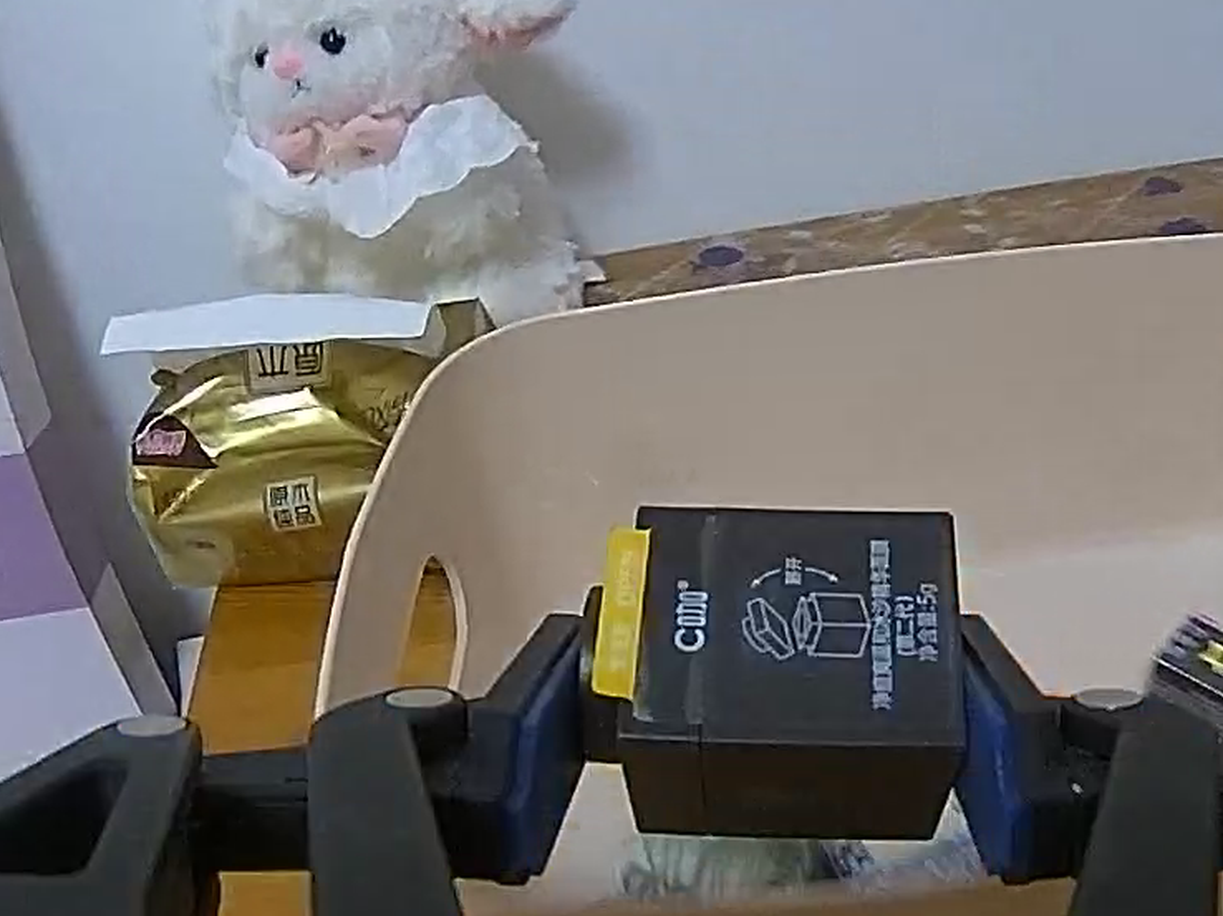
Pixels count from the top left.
To move the beige bin @ column 1147, row 428 to the centre of the picture, should it be slid right or left?
(1) right
(2) left

2

If the image were rotated 180 degrees, which side would the beige bin @ column 1147, row 428 be on, left or right?
(1) right
(2) left

2

